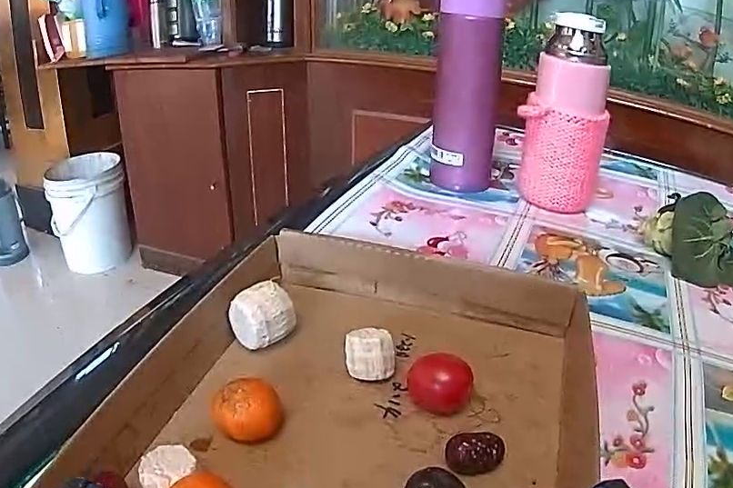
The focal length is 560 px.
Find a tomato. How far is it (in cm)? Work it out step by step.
Position in the image: (438, 382)
Opposite edges: (406, 384), (474, 384)
Span in the image = 474 − 406 = 68 px
Real span ≈ 3.4 cm
Distance from the camera = focal length × real span / span in the image = 560 × 3.4 / 68 = 28.0 cm
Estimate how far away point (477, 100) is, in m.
0.492
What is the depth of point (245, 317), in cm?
31.2
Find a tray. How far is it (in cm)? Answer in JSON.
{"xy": [568, 434], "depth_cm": 25.7}
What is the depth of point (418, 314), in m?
0.357
